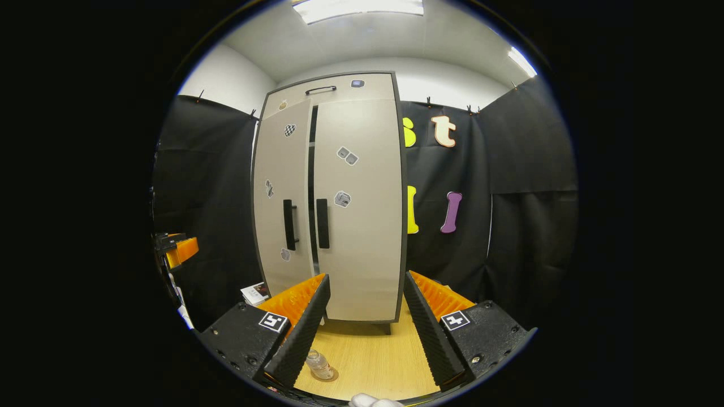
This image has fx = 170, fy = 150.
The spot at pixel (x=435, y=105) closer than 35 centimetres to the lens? Nope
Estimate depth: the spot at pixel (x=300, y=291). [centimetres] Its depth is about 10.8 centimetres.
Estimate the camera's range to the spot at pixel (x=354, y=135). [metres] The camera is 0.430 metres from the spot at pixel (x=354, y=135).
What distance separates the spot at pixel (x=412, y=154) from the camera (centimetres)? It's 94.6 centimetres away.
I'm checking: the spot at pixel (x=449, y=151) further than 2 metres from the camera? Nope
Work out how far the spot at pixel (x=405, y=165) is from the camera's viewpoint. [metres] 0.442 metres or so.
